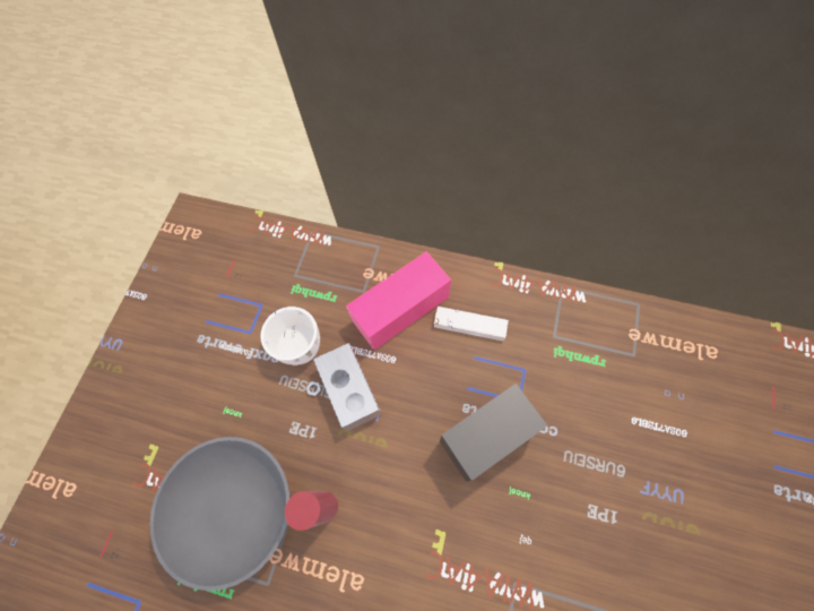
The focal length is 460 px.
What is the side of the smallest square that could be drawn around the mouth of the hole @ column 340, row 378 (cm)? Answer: Roughly 2 cm.
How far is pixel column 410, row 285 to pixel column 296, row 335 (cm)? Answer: Roughly 13 cm.
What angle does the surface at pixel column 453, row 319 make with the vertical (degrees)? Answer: Roughly 89°.
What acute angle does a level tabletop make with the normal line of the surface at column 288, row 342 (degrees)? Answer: Roughly 90°.
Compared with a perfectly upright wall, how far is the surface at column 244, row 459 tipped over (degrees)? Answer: Roughly 50°.
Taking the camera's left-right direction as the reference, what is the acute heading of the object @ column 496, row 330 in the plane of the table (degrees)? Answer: Roughly 13°.
